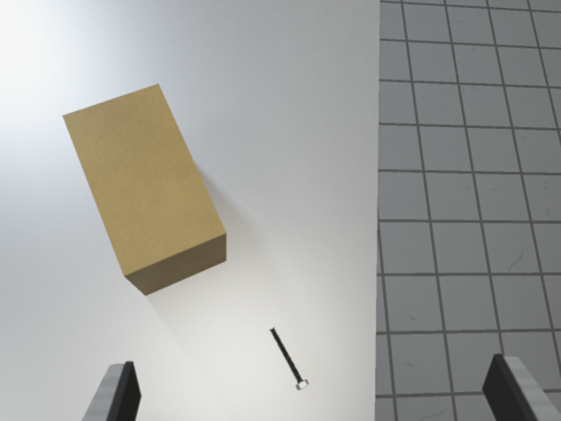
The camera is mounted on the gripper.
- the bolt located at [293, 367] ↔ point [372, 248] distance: 6.3 cm.
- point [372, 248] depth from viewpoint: 21.4 cm.
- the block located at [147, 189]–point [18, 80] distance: 10.9 cm.
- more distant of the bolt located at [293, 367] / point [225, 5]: Point [225, 5].
